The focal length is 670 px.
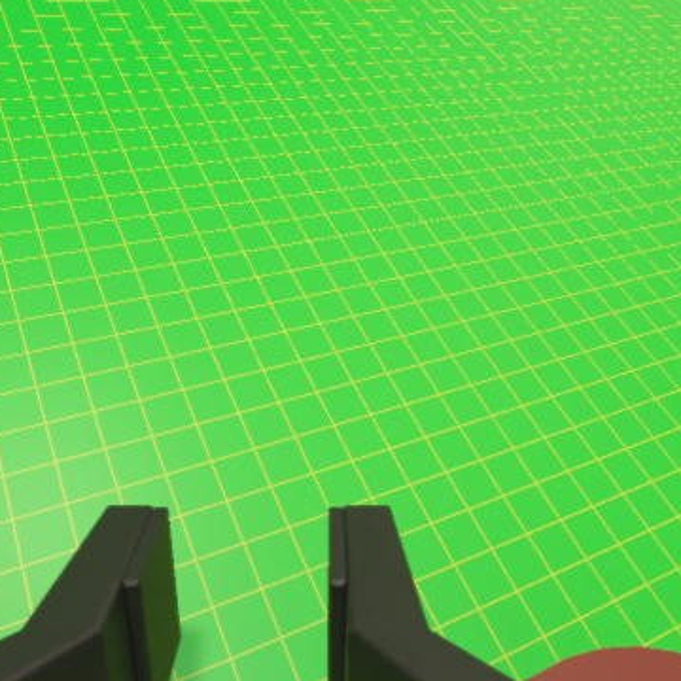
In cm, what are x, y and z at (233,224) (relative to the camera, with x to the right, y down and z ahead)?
(-2.6, -2.8, 16.1)

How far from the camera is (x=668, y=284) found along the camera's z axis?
0.18 m

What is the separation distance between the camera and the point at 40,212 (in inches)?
5.91

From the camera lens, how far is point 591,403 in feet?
0.48

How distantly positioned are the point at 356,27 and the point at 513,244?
111mm

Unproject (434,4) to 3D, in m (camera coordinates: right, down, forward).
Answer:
(0.036, -0.128, 0.264)

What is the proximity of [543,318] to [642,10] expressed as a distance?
0.22 m

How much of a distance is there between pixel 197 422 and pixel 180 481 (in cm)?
1.3

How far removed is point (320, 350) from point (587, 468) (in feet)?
0.20

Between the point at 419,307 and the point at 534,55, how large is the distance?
14.8 centimetres

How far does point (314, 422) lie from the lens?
12.9cm

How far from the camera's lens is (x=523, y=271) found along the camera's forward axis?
17.2cm

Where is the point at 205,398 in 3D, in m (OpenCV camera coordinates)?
(-0.026, 0.011, 0.127)

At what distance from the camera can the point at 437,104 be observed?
0.22 metres

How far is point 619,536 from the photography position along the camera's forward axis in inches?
4.97

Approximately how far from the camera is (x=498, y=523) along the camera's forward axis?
123mm

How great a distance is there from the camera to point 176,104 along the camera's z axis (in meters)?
0.19
